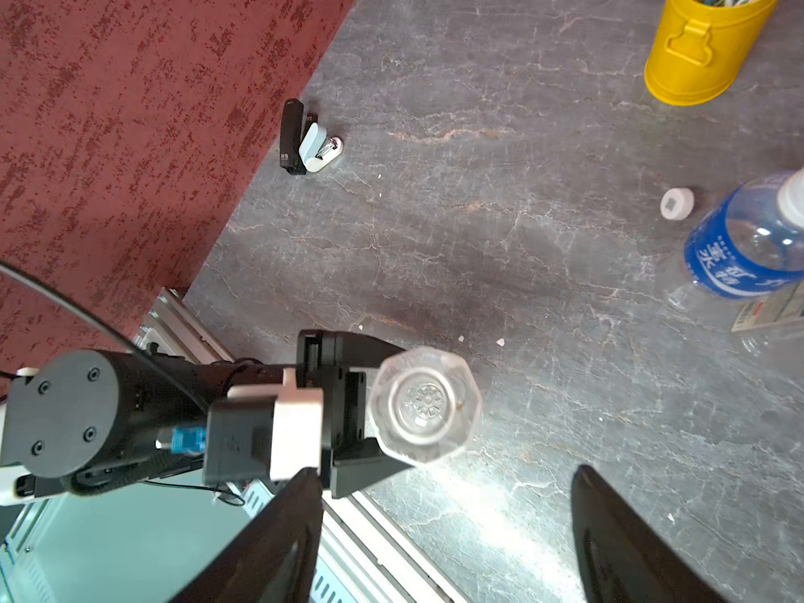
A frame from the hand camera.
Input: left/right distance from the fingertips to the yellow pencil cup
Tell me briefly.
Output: 23.4 centimetres right.
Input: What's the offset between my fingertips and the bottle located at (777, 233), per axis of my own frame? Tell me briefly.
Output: Estimate: 18.9 centimetres right, 3.2 centimetres up and 12.5 centimetres forward.
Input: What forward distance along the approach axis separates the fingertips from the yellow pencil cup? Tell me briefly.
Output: Still 30.5 centimetres.
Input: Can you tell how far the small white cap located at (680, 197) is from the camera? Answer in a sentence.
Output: I'd say 36.7 centimetres.
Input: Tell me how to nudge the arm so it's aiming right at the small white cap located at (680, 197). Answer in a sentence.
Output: The move is 25.6 centimetres right and 1.2 centimetres up.
